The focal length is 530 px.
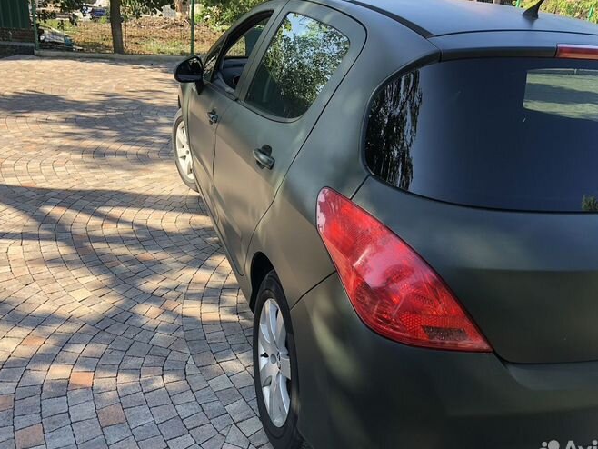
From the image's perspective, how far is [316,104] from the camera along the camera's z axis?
7.47 ft

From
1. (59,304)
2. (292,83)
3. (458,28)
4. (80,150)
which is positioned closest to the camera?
(458,28)

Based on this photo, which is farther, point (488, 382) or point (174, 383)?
point (174, 383)

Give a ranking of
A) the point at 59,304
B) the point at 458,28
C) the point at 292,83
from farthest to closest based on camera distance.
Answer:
the point at 59,304
the point at 292,83
the point at 458,28

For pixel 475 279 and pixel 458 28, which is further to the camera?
pixel 458 28

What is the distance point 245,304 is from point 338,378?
192 cm

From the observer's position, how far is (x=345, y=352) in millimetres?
1674

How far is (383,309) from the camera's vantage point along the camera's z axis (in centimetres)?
159

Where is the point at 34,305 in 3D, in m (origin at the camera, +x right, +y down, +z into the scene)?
(-1.71, 0.52, 3.43)

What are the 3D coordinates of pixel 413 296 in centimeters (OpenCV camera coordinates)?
(34, 21, 155)

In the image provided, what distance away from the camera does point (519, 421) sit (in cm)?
154

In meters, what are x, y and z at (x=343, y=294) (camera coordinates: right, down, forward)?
(0.14, 0.23, 1.70)

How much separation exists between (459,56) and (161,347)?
2.26 meters

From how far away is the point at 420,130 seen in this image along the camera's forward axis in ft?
5.80

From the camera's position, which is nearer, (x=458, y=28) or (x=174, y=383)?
(x=458, y=28)

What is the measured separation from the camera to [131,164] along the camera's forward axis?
20.1 feet

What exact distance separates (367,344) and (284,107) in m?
1.43

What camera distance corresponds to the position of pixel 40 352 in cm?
300

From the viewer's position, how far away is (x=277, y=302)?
2237mm

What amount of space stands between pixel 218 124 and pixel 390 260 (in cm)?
213

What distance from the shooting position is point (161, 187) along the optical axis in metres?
5.51

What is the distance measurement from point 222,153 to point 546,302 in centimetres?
222

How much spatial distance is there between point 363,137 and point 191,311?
2.02m
